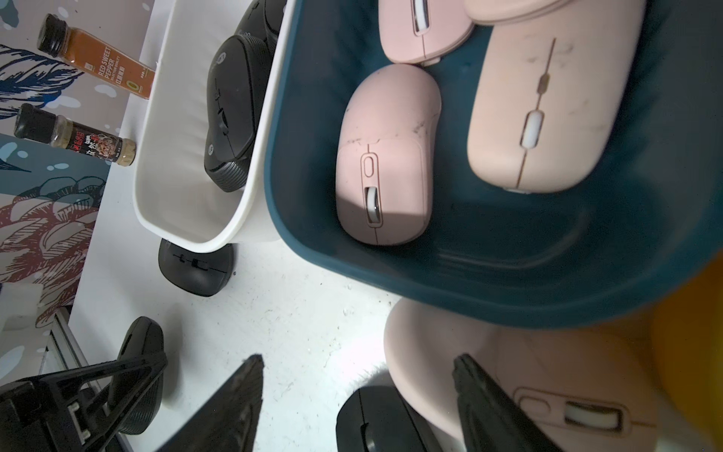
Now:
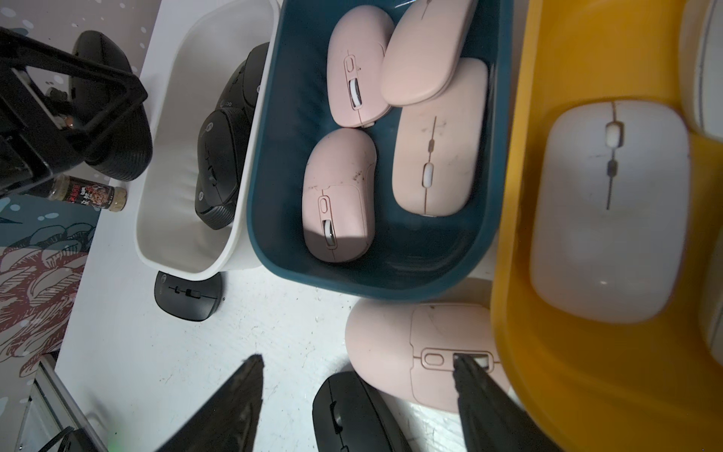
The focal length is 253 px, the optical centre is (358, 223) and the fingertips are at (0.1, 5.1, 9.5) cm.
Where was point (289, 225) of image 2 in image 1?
[317, 191]
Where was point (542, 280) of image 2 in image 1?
out of view
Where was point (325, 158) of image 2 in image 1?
[374, 100]
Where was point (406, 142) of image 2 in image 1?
[498, 80]
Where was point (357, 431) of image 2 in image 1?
out of view
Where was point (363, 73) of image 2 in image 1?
out of view
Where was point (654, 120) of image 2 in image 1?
out of view
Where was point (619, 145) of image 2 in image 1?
out of view
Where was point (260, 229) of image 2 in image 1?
[280, 192]
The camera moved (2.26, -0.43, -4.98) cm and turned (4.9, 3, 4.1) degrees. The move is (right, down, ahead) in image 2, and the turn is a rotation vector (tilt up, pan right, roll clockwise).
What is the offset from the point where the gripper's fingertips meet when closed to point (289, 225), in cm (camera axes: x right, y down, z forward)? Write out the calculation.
In image 1: (317, 191)
Lens distortion: small, but non-square pixels can throw off triangulation
Estimated depth: about 20.8 cm
Right of the camera = (x - centre x) * depth / focal length = (289 - 358) * 20.8 / 253 = -5.7 cm
Down from the camera = (y - centre y) * depth / focal length = (225 - 223) * 20.8 / 253 = 0.2 cm
Offset = (right, down, depth) - fingertips = (-5.7, 0.2, 20.8) - (0.1, 5.1, 9.5) = (-5.8, -4.9, 11.3) cm
Would closing now pinch that exact spot? no
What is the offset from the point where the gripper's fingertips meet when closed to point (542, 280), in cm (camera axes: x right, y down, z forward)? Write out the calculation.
In image 1: out of view, so can't triangulate
Estimated depth: about 13.8 cm
Right of the camera: about 10.0 cm
Down from the camera: about 2.9 cm
Offset = (right, down, depth) - fingertips = (10.0, 2.9, 13.8) - (0.1, 5.1, 9.5) = (9.9, -2.2, 4.3) cm
Would closing now pinch that exact spot? no
